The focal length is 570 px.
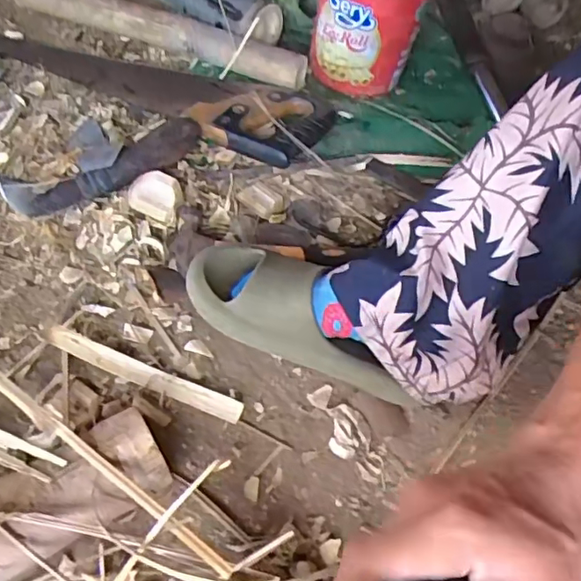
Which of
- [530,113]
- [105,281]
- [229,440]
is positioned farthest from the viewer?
[105,281]

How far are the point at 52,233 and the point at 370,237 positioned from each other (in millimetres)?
335

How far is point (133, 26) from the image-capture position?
72.4 centimetres

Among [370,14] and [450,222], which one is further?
[370,14]

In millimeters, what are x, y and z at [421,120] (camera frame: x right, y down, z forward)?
(161, -208, 702)

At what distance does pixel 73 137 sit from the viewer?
2.059ft

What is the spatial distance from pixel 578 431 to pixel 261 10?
639 millimetres

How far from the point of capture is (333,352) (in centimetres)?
49.3

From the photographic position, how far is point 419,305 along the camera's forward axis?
1.515 ft

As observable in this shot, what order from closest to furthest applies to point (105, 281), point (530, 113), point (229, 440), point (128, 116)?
point (530, 113) → point (229, 440) → point (105, 281) → point (128, 116)

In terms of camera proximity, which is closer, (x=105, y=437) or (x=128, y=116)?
(x=105, y=437)

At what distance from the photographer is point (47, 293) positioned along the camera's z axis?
544 mm

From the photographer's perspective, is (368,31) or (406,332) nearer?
(406,332)

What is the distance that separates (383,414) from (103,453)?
24.0cm

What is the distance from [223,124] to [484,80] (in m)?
0.377

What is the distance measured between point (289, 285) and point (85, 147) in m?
0.295

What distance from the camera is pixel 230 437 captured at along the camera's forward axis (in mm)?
491

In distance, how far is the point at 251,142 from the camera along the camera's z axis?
24.45 inches

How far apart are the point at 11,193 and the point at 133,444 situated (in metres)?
0.320

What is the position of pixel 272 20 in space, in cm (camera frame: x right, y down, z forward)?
(-2.4, -36.0, 74.7)

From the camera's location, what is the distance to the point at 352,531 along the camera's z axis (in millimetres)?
463

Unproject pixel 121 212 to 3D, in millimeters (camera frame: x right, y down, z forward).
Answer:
(-175, -81, 585)

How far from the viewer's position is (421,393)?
491mm
